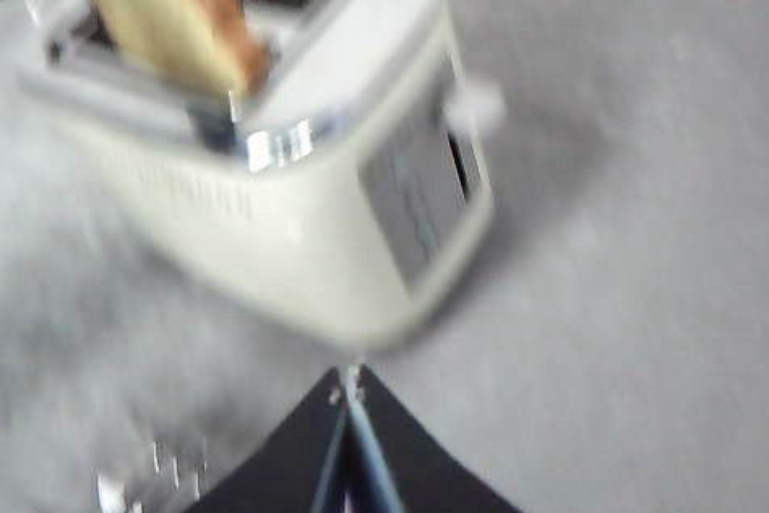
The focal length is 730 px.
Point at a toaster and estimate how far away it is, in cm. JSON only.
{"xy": [323, 193], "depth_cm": 32.9}
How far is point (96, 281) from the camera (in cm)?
55.7
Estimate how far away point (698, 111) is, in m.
0.48
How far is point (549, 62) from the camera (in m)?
0.55
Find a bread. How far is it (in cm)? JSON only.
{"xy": [167, 7], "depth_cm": 34.5}
